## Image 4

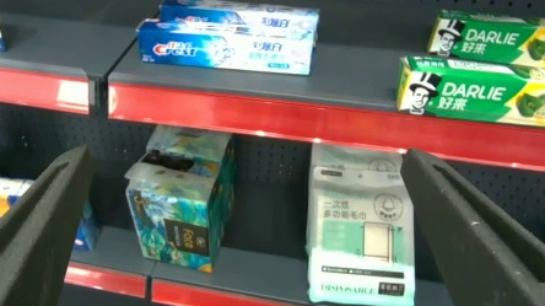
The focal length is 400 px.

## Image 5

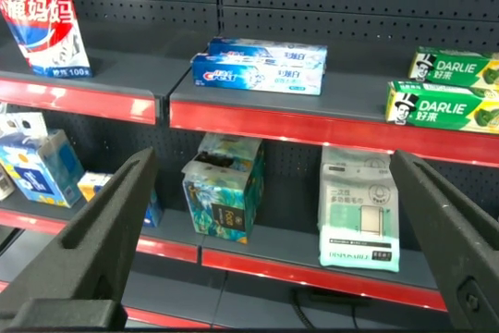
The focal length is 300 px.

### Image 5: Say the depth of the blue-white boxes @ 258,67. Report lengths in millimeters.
The camera is 446 millimeters from the blue-white boxes @ 258,67.

